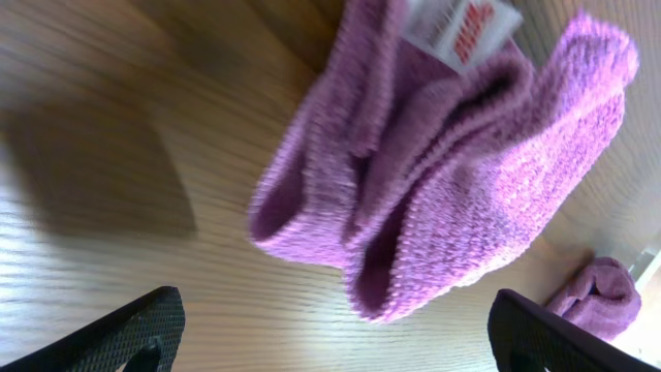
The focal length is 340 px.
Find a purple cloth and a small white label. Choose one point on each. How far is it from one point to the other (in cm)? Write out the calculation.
Purple cloth: pixel (432, 160), depth ≈ 9.9 cm
Small white label: pixel (460, 29), depth ≈ 9.8 cm
Offset in the image plane ≈ 3.9 cm
Depth offset = 9.9 - 9.8 = 0.1 cm
Straight-line distance = sqrt(offset in the image plane^2 + depth offset^2) = sqrt(3.9^2 + 0.1^2) = 3.9 cm
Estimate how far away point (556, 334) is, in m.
0.068
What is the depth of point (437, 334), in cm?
27.8
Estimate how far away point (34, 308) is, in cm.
9.6
